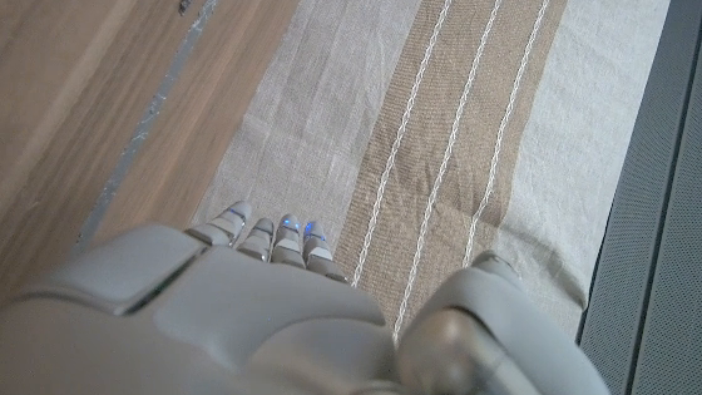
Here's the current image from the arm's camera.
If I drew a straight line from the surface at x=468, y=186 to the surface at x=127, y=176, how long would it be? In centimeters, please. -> 56.7 centimeters
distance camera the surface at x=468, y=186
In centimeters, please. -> 59.4 centimeters
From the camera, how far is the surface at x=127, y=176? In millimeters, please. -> 233 millimeters
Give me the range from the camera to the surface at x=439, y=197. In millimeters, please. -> 583 millimeters
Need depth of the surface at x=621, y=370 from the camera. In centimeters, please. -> 72.3 centimeters
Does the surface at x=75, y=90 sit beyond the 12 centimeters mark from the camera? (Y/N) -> Y
